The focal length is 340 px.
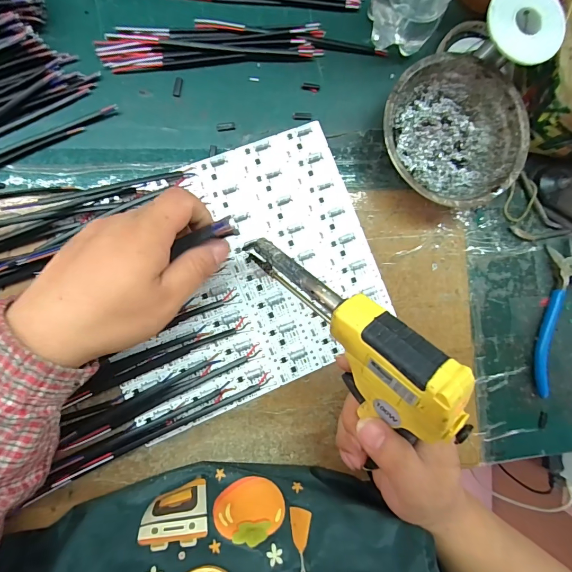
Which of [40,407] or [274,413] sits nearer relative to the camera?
[40,407]

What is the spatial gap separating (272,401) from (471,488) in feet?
1.516

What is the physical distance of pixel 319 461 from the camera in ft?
0.993

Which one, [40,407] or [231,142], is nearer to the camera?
[40,407]

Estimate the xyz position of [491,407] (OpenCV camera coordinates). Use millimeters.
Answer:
(195, 115, 326)

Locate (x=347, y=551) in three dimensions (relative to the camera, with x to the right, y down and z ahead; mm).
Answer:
(42, 179, 232)

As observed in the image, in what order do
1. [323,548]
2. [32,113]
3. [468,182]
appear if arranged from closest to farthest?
[323,548], [32,113], [468,182]

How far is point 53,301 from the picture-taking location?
0.191 m

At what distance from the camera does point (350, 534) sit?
24.1 centimetres

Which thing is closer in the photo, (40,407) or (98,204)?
(40,407)

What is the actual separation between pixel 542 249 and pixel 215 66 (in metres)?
0.352

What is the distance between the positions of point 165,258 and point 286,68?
0.710ft

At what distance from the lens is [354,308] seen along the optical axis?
8.15 inches

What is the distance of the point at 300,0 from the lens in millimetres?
308

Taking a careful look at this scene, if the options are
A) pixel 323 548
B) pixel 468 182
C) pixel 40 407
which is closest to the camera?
pixel 40 407

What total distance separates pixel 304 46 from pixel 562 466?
0.537 meters

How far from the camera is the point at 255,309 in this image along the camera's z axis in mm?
297

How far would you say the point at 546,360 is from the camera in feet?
1.069

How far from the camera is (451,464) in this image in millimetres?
232

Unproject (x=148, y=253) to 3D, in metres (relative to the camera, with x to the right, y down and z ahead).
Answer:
(-0.080, -0.019, 0.201)

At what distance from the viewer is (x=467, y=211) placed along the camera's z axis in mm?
328

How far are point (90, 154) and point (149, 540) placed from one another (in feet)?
0.951

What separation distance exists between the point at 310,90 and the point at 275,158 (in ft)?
0.242
